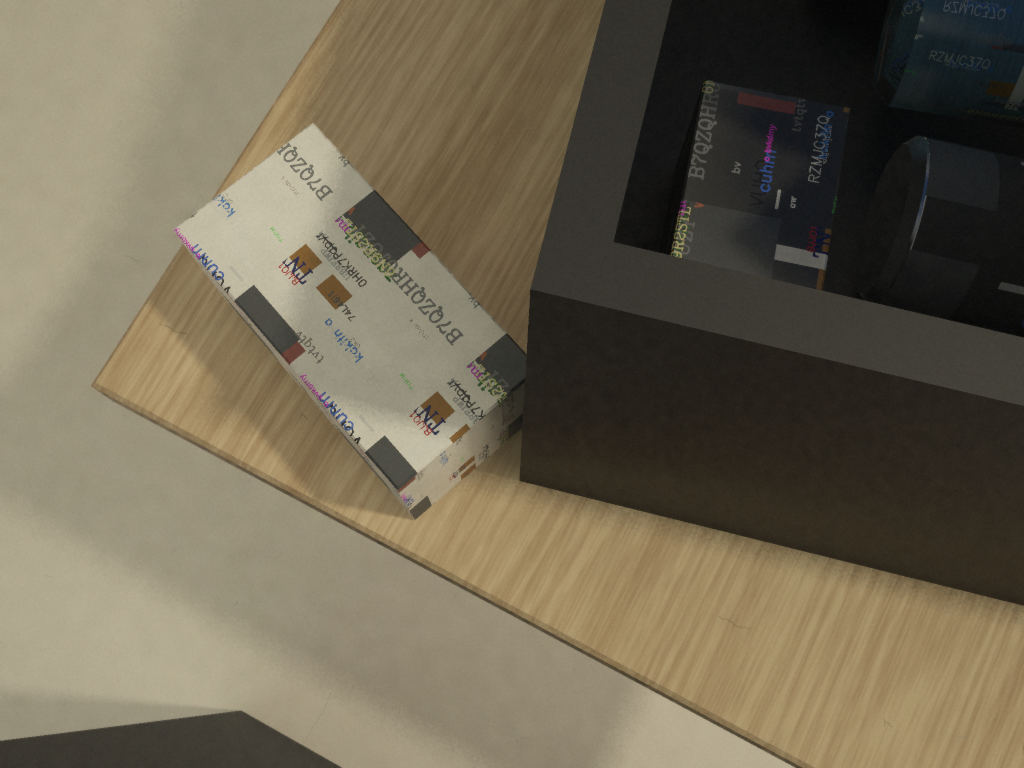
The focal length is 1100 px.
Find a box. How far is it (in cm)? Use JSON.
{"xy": [362, 317], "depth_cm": 37.1}
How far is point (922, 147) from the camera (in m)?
0.398
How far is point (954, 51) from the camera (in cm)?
38.8
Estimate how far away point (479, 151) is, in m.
0.466
